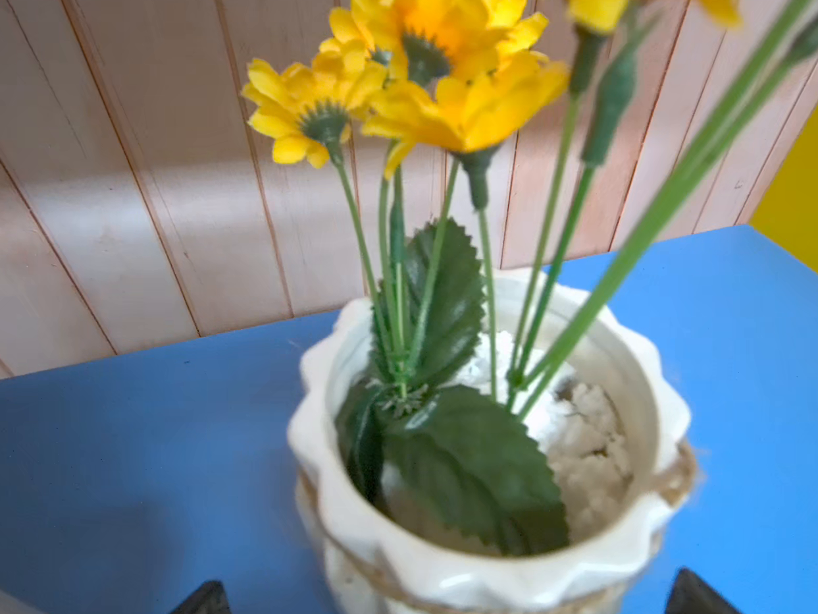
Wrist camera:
(1) How far apart sideways are the gripper tips and the twine at (680, 479), and in what direction in cm? Answer in a sentence.
Solution: With respect to the gripper tips, the lateral displacement of the twine at (680, 479) is 4.8 centimetres right.
(2) how far is the twine at (680, 479) off the gripper line vertically in the hand cam
Measure in cm. Answer in a sentence.
Solution: Looking through the wrist camera, the vertical separation between the gripper's forward line and the twine at (680, 479) is 2.3 centimetres up.
(3) Tell me the sideways offset of the blue board at (97, 485) relative to the end effector. Measure in cm. Answer in a sentence.
Solution: Lining my fingers up with the blue board at (97, 485) takes a sideways move of 12.0 centimetres left.
(4) How much further along its pointing direction must the tool tip go to reach the level of the twine at (680, 479) in cm? Answer in a sentence.
Solution: Along where the gripper points, the separation between its tips and the twine at (680, 479) is 0.8 centimetres.
